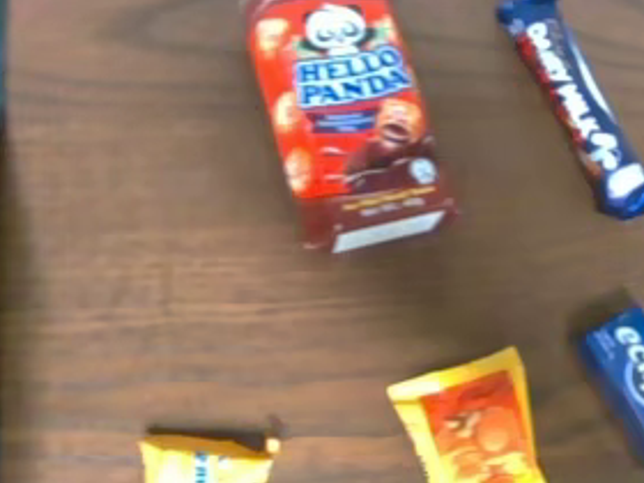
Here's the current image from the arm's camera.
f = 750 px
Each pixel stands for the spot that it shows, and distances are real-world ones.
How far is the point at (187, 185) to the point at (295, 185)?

5.9 cm

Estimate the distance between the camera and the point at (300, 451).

35.2 cm

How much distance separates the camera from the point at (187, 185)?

39.1 cm

